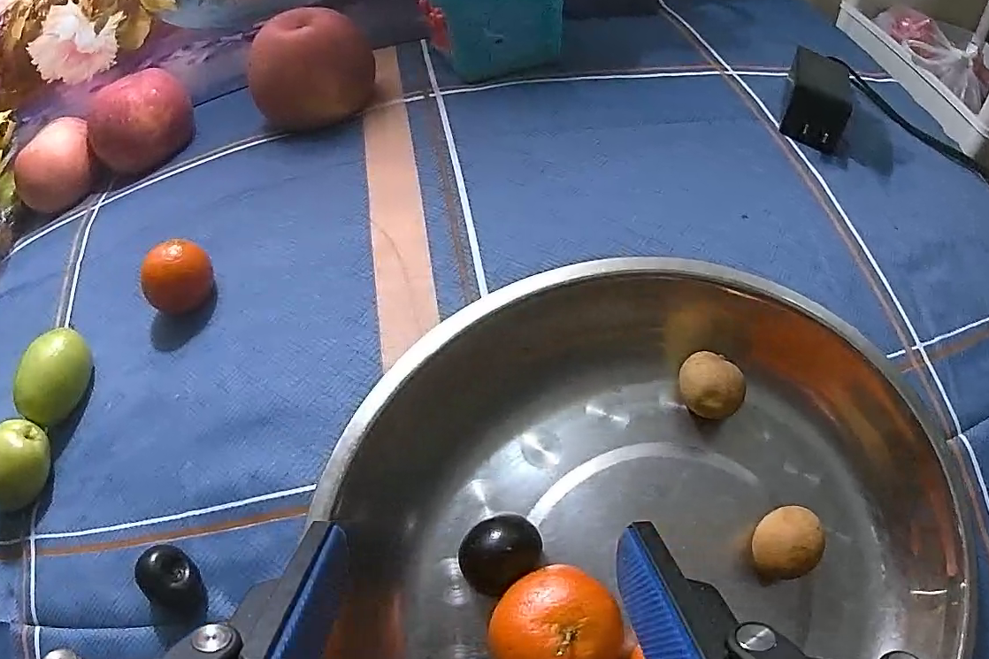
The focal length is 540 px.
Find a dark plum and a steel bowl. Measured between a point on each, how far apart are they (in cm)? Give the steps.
Dark plum: at (501, 553), depth ≈ 15.6 cm
Steel bowl: at (864, 434), depth ≈ 16.7 cm
Offset across the image ≈ 14.3 cm
Depth offset = 16.7 - 15.6 = 1.1 cm
Straight-line distance = √(offset across the image² + depth offset²) = √(14.3² + 1.1²) = 14.3 cm
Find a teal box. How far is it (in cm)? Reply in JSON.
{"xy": [494, 7], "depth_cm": 24.9}
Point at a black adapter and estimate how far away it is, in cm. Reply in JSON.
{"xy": [817, 109], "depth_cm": 23.2}
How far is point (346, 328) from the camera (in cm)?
22.0
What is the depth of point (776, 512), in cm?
15.8
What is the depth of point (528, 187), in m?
0.25
